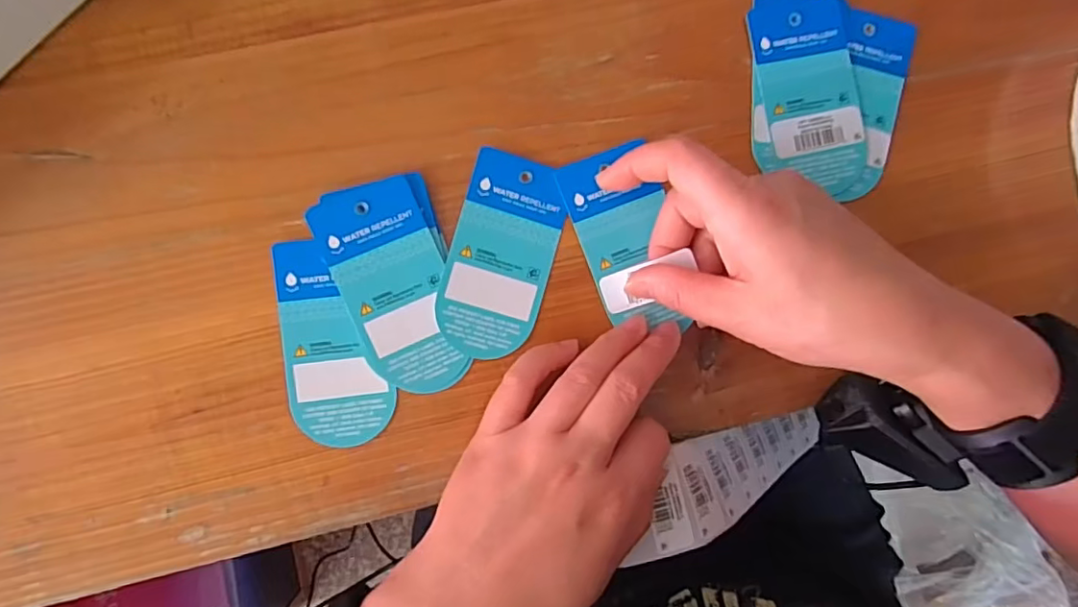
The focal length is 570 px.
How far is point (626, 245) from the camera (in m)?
0.27
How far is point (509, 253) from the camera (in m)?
0.26
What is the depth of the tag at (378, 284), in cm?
25.7
